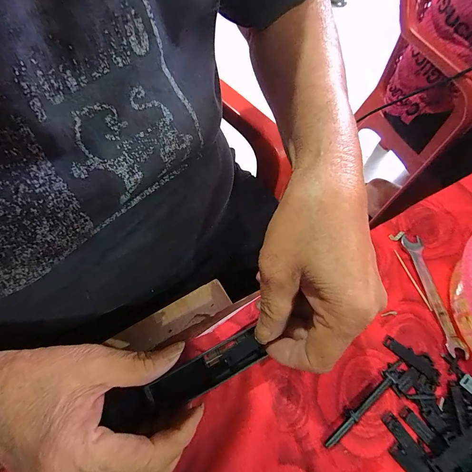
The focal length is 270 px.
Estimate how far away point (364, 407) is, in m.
0.214
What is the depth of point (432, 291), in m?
0.261
